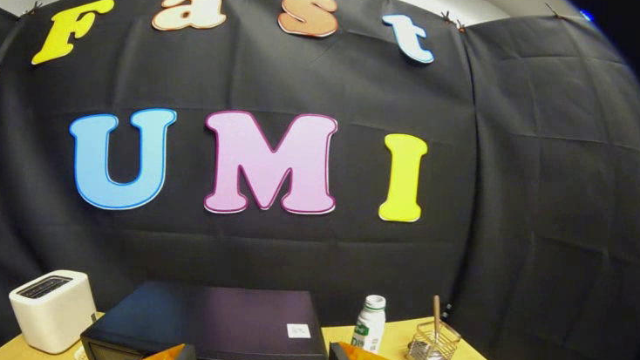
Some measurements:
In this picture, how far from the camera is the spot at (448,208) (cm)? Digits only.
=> 98.8
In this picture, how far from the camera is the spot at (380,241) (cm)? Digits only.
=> 88.6
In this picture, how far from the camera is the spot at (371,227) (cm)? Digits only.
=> 88.1
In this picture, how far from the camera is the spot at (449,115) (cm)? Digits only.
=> 104.2
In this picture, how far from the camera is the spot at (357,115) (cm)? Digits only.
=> 91.6
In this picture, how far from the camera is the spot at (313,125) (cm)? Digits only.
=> 86.2
